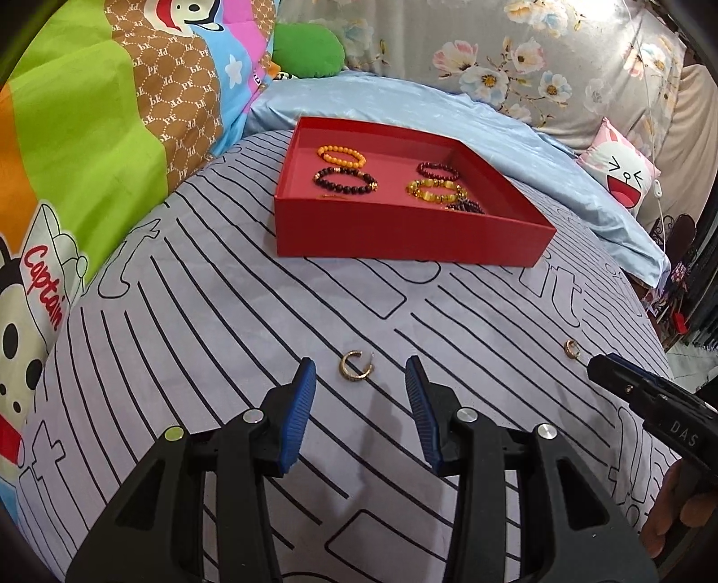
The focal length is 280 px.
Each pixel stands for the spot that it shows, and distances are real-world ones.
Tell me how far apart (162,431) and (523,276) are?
0.299m

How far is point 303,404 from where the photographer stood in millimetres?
95

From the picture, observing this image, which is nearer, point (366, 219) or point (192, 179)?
point (366, 219)

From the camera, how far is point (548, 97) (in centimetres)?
78.3

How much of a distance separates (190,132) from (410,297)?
0.310 meters

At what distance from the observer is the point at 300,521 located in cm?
9.0

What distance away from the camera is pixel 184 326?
5.66 inches

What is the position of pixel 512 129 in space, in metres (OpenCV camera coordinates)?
(0.565, -0.597, 0.770)

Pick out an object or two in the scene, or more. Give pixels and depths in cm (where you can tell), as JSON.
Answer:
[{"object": "green cushion", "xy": [309, 50]}, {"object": "cartoon-print quilt", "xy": [89, 135]}, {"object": "gold hoop earring", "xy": [356, 364]}, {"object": "red tray", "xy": [404, 233], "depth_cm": 19.0}, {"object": "blue pillow", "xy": [404, 108], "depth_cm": 52.5}, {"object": "pink cat cushion", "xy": [623, 171]}]

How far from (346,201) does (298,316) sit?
0.251 ft

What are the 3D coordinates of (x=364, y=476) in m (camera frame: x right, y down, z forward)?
(0.003, 0.088, 0.110)

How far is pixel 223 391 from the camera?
4.94 inches

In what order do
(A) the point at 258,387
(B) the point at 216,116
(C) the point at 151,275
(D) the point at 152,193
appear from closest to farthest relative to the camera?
(A) the point at 258,387 < (C) the point at 151,275 < (D) the point at 152,193 < (B) the point at 216,116

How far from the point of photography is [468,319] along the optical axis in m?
0.184

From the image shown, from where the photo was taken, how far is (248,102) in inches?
15.23

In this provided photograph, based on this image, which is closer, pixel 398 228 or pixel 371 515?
pixel 371 515

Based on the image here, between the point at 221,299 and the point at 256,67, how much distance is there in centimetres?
52.4

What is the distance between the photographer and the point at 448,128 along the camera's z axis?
46.7cm
